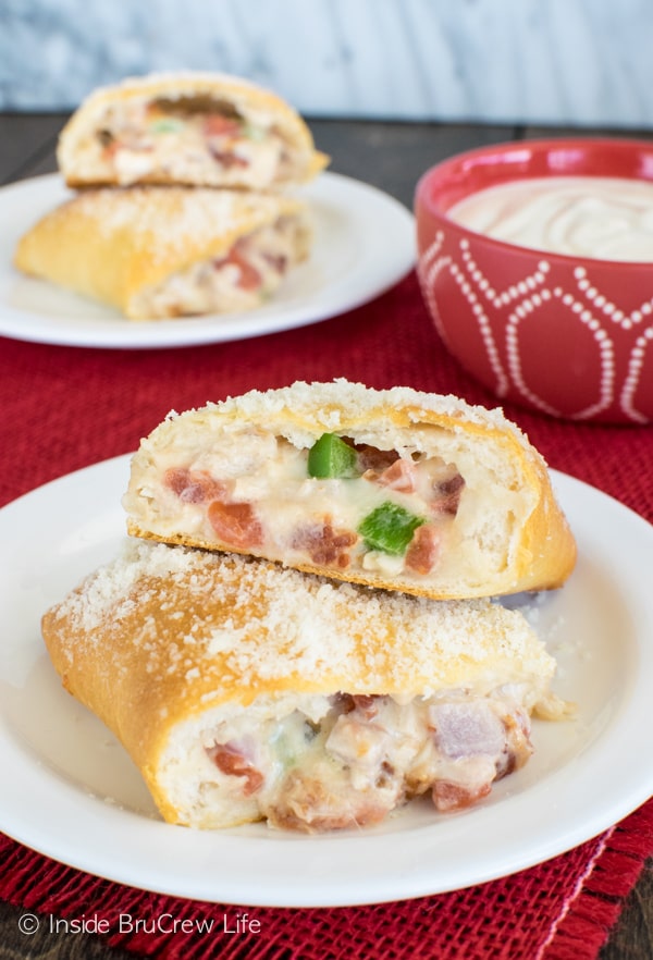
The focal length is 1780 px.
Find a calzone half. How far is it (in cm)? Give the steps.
Pixel: (295, 689)
Opposite edges: (51, 654), (561, 715)
Apparent span = sqrt((561 - 51)**2 + (715 - 654)**2) = 514 px
Real span ~ 11.2 cm
Distance = focal length * real span / apparent span = 1780 * 11.2 / 514 = 38.8 cm
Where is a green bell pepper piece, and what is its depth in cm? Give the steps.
Pixel: (389, 528)
Opposite edges: (360, 534), (424, 520)
Apparent span = sqrt((424 - 360)**2 + (534 - 520)**2) = 66 px
Real span ~ 1.5 cm
Distance = focal length * real span / apparent span = 1780 * 1.5 / 66 = 40.5 cm
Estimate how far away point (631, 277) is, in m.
0.503
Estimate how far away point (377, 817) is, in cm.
37.8
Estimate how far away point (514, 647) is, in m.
0.399
